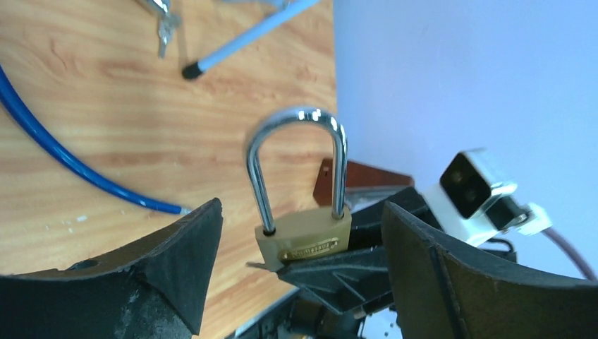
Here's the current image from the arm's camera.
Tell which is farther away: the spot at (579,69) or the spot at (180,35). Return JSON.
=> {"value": "spot at (579,69)"}
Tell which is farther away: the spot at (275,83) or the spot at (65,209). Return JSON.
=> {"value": "spot at (275,83)"}
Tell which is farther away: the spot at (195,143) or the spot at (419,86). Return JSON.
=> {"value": "spot at (419,86)"}
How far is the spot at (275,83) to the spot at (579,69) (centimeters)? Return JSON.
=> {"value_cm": 58.0}
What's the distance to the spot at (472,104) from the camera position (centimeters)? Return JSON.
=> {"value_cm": 67.4}
